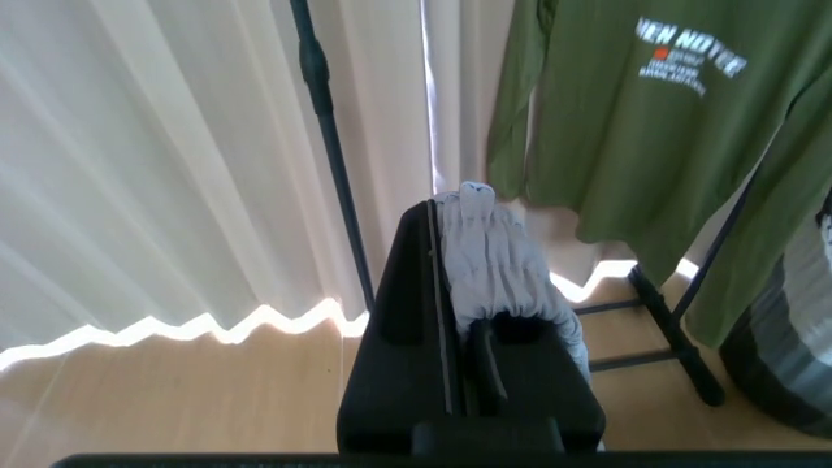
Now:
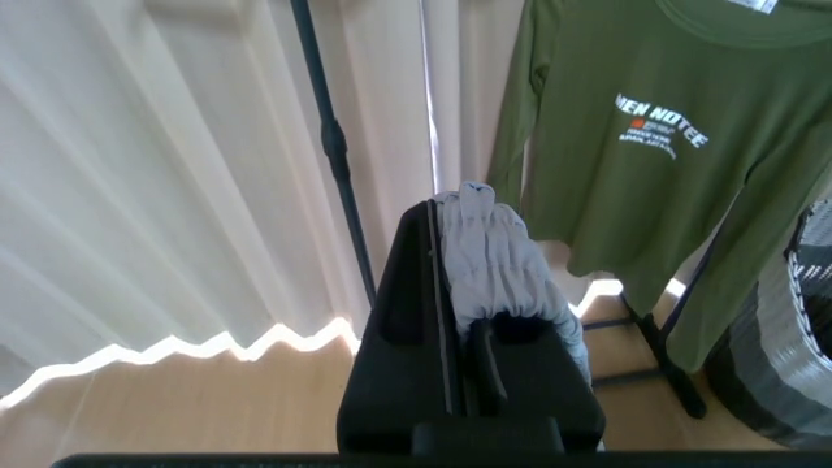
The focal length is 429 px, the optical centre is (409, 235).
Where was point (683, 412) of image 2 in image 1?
[697, 399]
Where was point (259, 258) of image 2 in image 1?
[240, 226]
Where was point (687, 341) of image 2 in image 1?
[708, 314]
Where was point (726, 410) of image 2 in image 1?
[745, 396]
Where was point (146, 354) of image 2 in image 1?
[121, 335]
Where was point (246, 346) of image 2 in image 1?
[228, 328]
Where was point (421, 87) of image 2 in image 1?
[416, 21]
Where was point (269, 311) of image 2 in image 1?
[254, 292]
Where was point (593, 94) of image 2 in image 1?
[610, 20]
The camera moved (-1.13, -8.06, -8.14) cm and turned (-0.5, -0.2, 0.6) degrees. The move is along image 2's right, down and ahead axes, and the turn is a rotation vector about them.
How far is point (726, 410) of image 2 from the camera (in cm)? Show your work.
In image 1: (745, 396)
Lens distortion: small
Without the rotation = (745, 396) rotated by (0.5, 0.2, -0.6) degrees = (748, 389)
Disparity in x = 748 - 726 = 22 px
Pixels from centre = 748 - 409 = 339 px
Depth = (focal length * move right - pixels from centre * move ahead) / disparity = (429 * (-1.13) - 339 * (-8.14)) / 22 = (-484.77 - (-2759.46)) / 22 = 2274.69 / 22 = 103.4 cm
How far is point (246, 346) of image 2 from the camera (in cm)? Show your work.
In image 1: (228, 328)
Lens distortion: small
Without the rotation = (228, 328) rotated by (0.5, 0.2, -0.6) degrees = (231, 326)
Disparity in y = 326 - 346 = -20 px
Pixels from centre = 326 - 235 = 91 px
Depth = (focal length * move down - pixels from centre * move ahead) / disparity = (429 * (-8.06) - 91 * (-8.14)) / (-20) = (-3457.74 - (-740.74)) / (-20) = -2717 / (-20) = 135.8 cm
